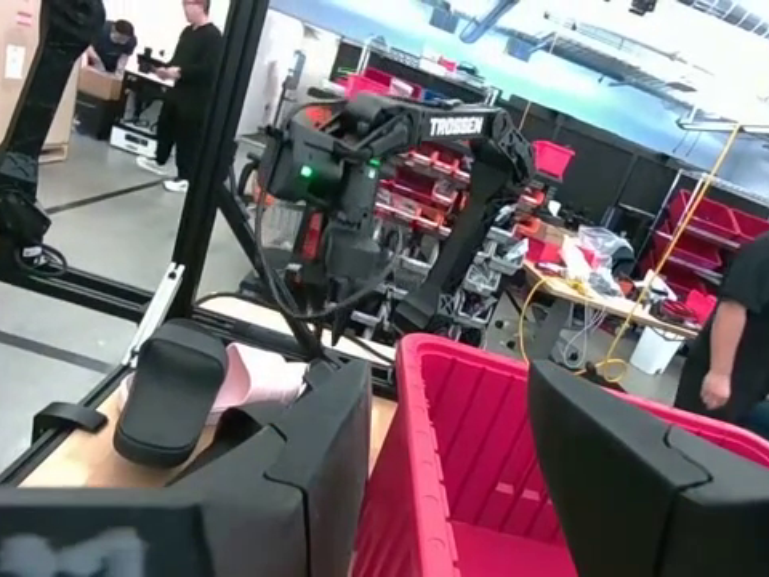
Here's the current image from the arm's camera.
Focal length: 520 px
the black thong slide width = 86 mm
